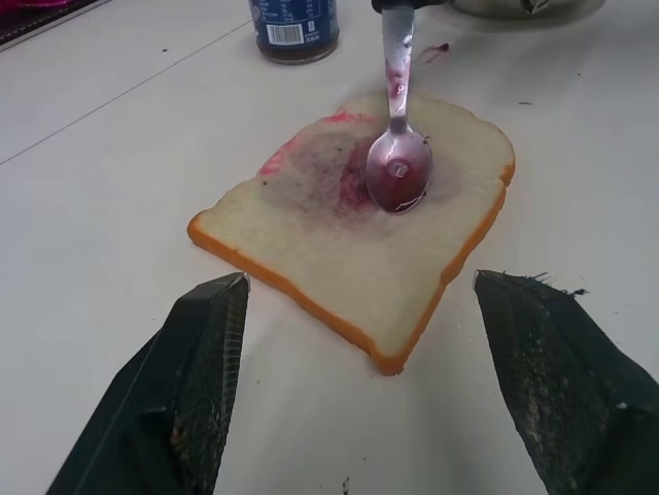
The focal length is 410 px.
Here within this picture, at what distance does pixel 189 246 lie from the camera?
18.4 cm

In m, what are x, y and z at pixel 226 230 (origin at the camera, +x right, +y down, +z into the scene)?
(-0.042, -0.008, 0.171)

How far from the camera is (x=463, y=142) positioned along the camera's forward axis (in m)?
0.190

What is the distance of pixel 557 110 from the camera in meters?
0.218

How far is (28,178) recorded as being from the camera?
0.227 m

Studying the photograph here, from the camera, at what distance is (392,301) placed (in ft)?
0.471

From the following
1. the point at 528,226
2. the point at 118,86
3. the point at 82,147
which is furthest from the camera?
the point at 118,86

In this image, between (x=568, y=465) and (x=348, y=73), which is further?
(x=348, y=73)

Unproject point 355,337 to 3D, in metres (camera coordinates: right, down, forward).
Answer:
(0.010, 0.030, 0.139)

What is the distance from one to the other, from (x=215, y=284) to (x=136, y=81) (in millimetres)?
255

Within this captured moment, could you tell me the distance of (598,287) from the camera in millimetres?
152

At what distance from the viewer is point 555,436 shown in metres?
0.070

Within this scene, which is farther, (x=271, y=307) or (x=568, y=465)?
(x=271, y=307)

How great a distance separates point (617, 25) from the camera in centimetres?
26.8

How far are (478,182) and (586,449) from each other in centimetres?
13.1

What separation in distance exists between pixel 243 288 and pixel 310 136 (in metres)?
0.122

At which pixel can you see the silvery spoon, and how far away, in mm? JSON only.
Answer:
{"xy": [397, 165], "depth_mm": 164}

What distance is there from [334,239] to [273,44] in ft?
0.562
